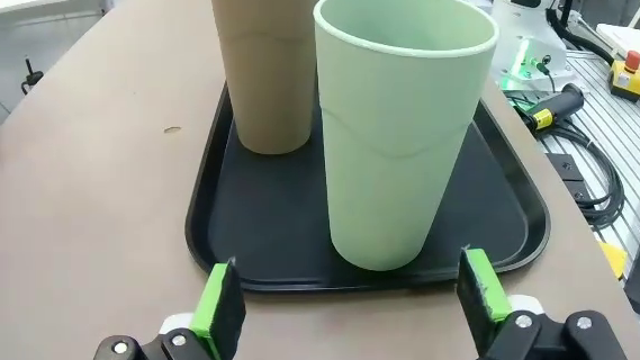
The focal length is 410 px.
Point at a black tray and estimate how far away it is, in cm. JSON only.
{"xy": [272, 227], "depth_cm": 27.5}
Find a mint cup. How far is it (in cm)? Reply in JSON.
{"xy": [405, 53], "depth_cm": 14.8}
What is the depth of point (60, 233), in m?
0.25
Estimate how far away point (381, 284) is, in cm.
23.5
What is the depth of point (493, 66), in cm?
78.5
